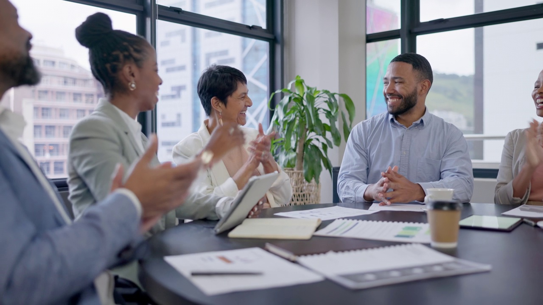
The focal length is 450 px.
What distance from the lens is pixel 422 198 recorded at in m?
2.12

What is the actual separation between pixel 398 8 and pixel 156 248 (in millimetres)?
4248

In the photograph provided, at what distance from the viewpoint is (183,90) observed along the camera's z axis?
4.19m

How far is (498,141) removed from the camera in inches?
163

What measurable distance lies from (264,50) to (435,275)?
429 cm

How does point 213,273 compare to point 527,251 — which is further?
point 527,251

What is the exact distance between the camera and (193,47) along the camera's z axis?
14.0ft

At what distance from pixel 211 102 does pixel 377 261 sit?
6.03ft

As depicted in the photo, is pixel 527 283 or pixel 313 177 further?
pixel 313 177

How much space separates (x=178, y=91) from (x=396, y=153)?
2302 mm

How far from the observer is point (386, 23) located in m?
4.75

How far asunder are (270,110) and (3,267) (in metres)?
4.28

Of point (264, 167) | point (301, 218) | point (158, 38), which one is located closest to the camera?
point (301, 218)

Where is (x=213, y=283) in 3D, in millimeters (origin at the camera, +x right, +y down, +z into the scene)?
(-105, 239, 816)

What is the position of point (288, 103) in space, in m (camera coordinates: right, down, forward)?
(0.15, -0.45, 4.09)

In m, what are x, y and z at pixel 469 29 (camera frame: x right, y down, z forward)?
(1.89, -1.18, 4.29)

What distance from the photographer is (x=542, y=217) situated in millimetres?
1576

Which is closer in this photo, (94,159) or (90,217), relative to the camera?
(90,217)

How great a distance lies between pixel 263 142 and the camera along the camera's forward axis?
82.9 inches

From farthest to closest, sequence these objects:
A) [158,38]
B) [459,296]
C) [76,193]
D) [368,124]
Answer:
1. [158,38]
2. [368,124]
3. [76,193]
4. [459,296]

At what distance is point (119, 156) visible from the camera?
128 centimetres

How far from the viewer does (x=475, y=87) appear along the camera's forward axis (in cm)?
428

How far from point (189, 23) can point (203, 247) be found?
3456 millimetres
